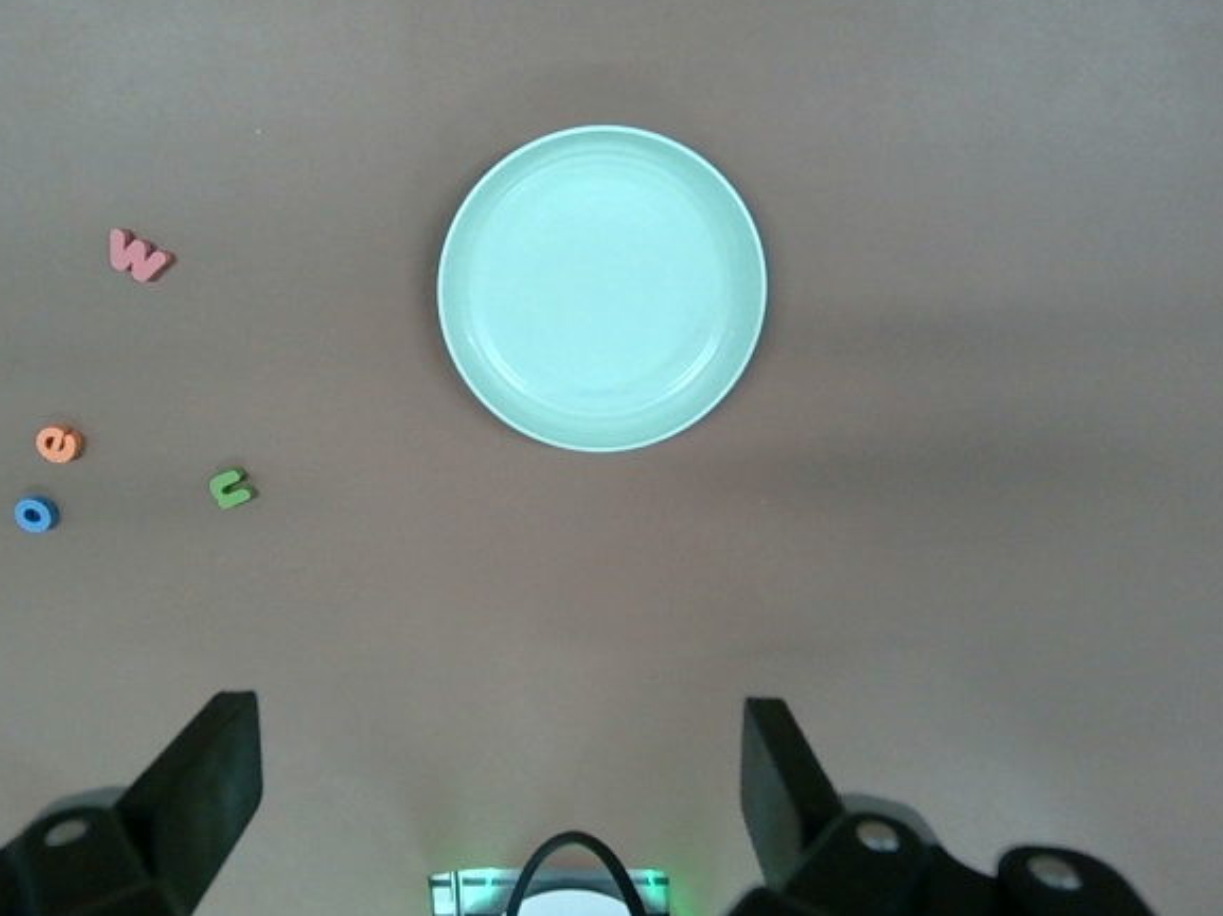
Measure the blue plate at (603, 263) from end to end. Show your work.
Physical span: about 19.8 cm
Edges: (439, 289), (766, 289)
Span in pixels = 766 - 439 = 327 px
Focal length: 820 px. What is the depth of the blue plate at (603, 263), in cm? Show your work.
Depth = focal length * physical span / span in pixels = 820 * 19.8 / 327 = 49.7 cm
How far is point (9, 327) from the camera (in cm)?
53.1
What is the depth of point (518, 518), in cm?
57.0
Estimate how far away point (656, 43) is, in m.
0.475
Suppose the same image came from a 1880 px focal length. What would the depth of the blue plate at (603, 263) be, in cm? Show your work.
Depth = focal length * physical span / span in pixels = 1880 * 19.8 / 327 = 113.8 cm
